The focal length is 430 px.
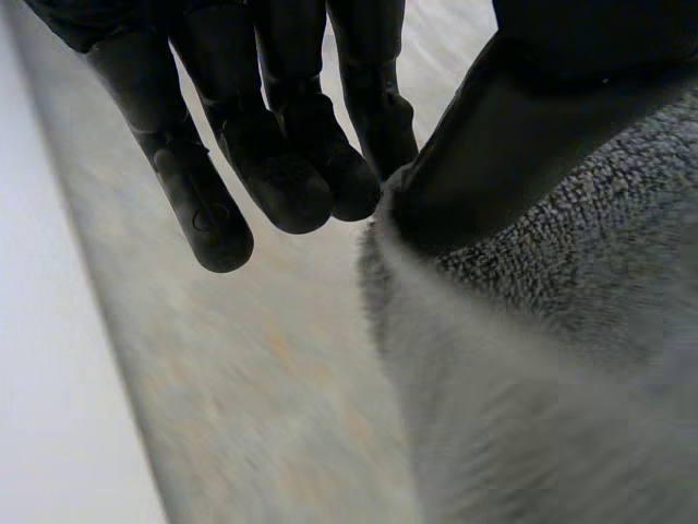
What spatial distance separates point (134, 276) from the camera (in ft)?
2.389

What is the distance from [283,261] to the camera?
69.2 centimetres

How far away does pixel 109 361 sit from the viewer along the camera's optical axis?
0.693m

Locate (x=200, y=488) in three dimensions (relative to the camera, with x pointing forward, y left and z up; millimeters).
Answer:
(591, 209, -310)

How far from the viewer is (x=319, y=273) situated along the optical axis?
673 millimetres

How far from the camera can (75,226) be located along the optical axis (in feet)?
2.549

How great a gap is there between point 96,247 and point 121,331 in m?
0.172

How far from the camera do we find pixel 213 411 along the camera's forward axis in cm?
62.9

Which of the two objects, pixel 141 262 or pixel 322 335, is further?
pixel 141 262

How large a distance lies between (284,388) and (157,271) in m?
0.307

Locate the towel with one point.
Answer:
(545, 372)

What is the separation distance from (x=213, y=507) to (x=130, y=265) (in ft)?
1.354

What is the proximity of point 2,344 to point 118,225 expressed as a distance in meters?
0.256

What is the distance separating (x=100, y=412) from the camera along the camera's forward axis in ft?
2.127

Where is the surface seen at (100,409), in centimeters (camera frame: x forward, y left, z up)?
(64.9, 38.1, -22.1)

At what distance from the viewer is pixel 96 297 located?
0.723 m
